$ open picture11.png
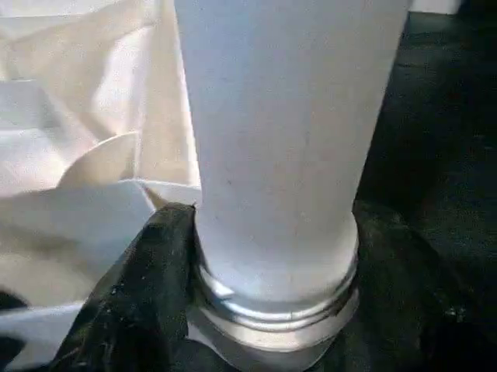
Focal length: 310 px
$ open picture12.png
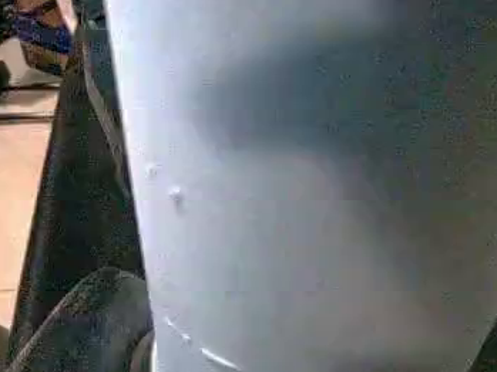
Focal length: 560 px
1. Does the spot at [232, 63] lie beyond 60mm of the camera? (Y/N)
N.
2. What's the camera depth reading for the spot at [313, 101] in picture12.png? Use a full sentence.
The z-distance from the camera to the spot at [313, 101] in picture12.png is 47mm.
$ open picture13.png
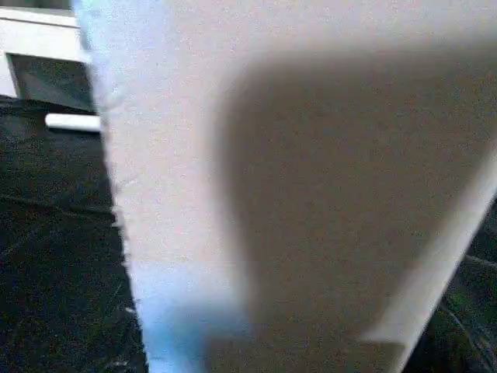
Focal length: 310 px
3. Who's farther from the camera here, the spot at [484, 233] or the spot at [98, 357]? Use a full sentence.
Comparing the spot at [98, 357] and the spot at [484, 233], the more distant object is the spot at [484, 233].
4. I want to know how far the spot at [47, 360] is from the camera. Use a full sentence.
The depth at the spot at [47, 360] is 195mm.
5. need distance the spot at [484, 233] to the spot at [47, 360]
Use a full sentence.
Between the spot at [484, 233] and the spot at [47, 360], the distance is 504mm.
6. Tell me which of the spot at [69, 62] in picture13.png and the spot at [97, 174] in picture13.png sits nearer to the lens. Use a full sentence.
Measured from the camera, the closer of the spot at [69, 62] in picture13.png and the spot at [97, 174] in picture13.png is the spot at [97, 174] in picture13.png.
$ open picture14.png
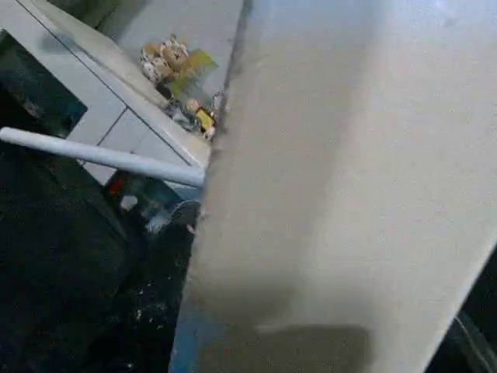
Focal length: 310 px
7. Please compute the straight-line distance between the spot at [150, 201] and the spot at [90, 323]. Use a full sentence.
The straight-line distance between the spot at [150, 201] and the spot at [90, 323] is 384mm.
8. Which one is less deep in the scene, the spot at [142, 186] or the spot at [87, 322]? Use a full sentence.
Between the spot at [87, 322] and the spot at [142, 186], the nearer to the camera turns out to be the spot at [87, 322].
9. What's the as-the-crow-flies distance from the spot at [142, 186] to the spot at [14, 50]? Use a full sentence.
Between the spot at [142, 186] and the spot at [14, 50], the distance is 418mm.
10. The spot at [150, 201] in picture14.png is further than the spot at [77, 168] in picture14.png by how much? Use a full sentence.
The depth of the spot at [150, 201] in picture14.png minus the depth of the spot at [77, 168] in picture14.png comes out to 117mm.
